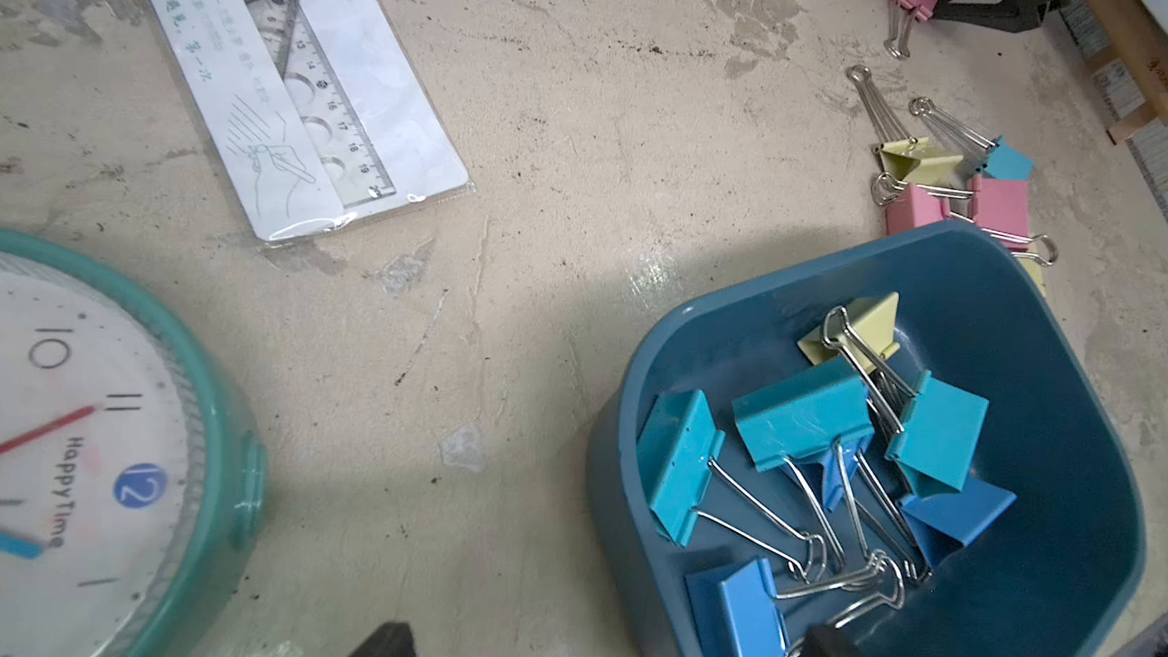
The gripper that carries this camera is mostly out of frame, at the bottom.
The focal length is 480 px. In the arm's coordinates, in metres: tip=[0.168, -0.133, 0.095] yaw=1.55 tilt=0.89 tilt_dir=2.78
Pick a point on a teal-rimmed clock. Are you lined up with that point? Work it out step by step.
Teal-rimmed clock: at (63, 479)
Going straight down, the gripper lands at: (536, 617)
Error right in the image ≈ -0.116 m
Error up in the image ≈ 0.032 m
Image right, in the arm's axes = (cos(yaw), sin(yaw)) = (cos(1.55), sin(1.55)) = (0.021, 1.000)
Image up, in the arm's axes = (-sin(yaw), cos(yaw)) = (-1.000, 0.021)
Move = error right × image right + error up × image up = -0.116 × (0.021, 1.000) + 0.032 × (-1.000, 0.021) = (-0.034, -0.115) m
New position = tip + move = (0.168, -0.133) + (-0.034, -0.115) = (0.134, -0.248) m
Length of the move = √((-0.034)² + (-0.115)²) = 0.120 m
Lined up (within 0.02 m)? 0.120 ≥ 0.02, so no
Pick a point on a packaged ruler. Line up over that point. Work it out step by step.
Packaged ruler: at (298, 94)
Going straight down, the gripper lands at: (536, 617)
Error right in the image ≈ -0.101 m
Error up in the image ≈ 0.168 m
Image right, in the arm's axes = (cos(yaw), sin(yaw)) = (cos(1.55), sin(1.55)) = (0.021, 1.000)
Image up, in the arm's axes = (-sin(yaw), cos(yaw)) = (-1.000, 0.021)
Move = error right × image right + error up × image up = -0.101 × (0.021, 1.000) + 0.168 × (-1.000, 0.021) = (-0.170, -0.097) m
New position = tip + move = (0.168, -0.133) + (-0.170, -0.097) = (-0.002, -0.230) m
Length of the move = √((-0.170)² + (-0.097)²) = 0.196 m
Lined up already (within 0.02 m)? 0.196 ≥ 0.02, so no
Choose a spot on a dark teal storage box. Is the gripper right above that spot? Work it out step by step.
Dark teal storage box: at (1047, 479)
Going straight down, the gripper lands at: (536, 617)
Error right in the image ≈ 0.254 m
Error up in the image ≈ 0.052 m
Image right, in the arm's axes = (cos(yaw), sin(yaw)) = (cos(1.55), sin(1.55)) = (0.021, 1.000)
Image up, in the arm's axes = (-sin(yaw), cos(yaw)) = (-1.000, 0.021)
Move = error right × image right + error up × image up = 0.254 × (0.021, 1.000) + 0.052 × (-1.000, 0.021) = (-0.047, 0.255) m
New position = tip + move = (0.168, -0.133) + (-0.047, 0.255) = (0.121, 0.122) m
Length of the move = √((-0.047)² + 0.255²) = 0.259 m
Lined up (within 0.02 m)? 0.259 ≥ 0.02, so no
